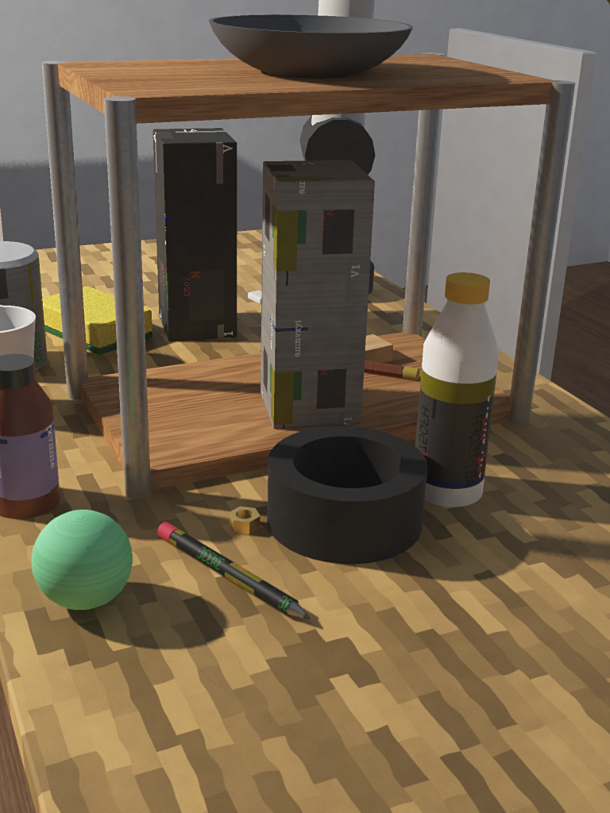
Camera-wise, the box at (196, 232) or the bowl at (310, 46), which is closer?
The bowl.
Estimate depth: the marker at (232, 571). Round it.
Approx. 2 feet.
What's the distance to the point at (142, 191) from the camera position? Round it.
Approx. 11 feet.
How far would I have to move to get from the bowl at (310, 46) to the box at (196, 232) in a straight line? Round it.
Approx. 1 foot.
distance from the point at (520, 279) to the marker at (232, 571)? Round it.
Approx. 7 feet.
